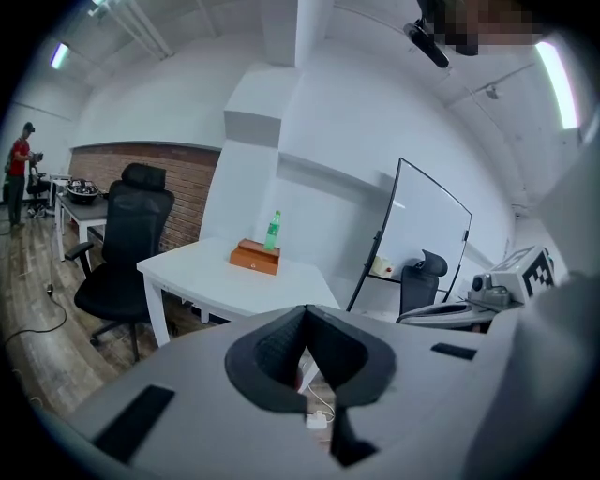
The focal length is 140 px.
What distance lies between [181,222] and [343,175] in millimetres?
1475

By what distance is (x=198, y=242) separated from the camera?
71.9cm

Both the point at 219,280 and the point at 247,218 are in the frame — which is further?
the point at 247,218

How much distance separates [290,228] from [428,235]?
1.16 meters

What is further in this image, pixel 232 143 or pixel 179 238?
pixel 179 238

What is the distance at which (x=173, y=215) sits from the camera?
105.1 centimetres

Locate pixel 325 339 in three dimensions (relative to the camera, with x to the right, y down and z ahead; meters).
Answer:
(0.015, 0.063, 0.075)

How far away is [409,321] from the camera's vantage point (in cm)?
11.1

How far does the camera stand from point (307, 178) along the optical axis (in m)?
1.08

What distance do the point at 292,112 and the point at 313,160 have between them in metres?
0.40

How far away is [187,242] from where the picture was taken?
1.10 m

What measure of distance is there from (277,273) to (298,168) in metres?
0.83

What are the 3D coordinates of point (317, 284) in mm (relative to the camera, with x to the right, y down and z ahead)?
(81, 248, 728)

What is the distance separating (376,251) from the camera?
2.959ft

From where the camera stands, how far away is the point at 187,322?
87.6 centimetres

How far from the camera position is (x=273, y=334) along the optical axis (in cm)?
6.3

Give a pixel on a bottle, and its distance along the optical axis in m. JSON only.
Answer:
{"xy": [274, 232], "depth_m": 0.801}

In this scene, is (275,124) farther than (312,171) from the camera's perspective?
No
